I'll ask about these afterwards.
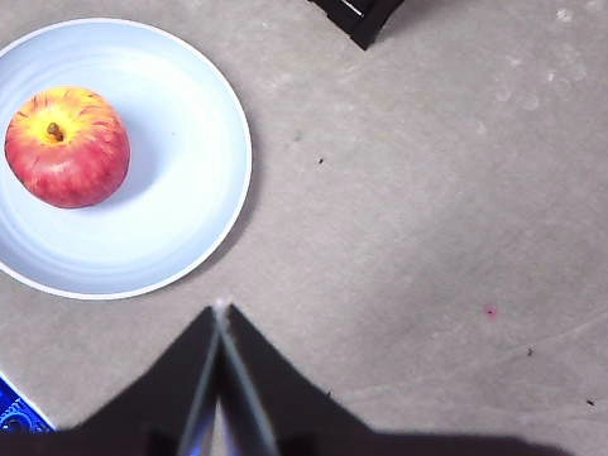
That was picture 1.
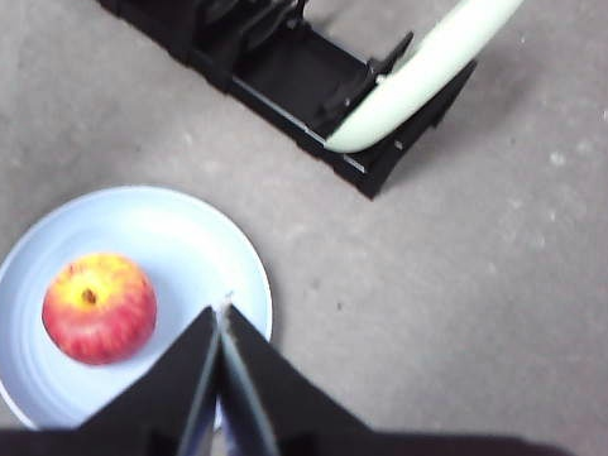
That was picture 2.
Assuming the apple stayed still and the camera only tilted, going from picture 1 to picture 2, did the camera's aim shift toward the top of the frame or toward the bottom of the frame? toward the top of the frame
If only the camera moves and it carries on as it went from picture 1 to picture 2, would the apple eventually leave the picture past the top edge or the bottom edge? the bottom edge
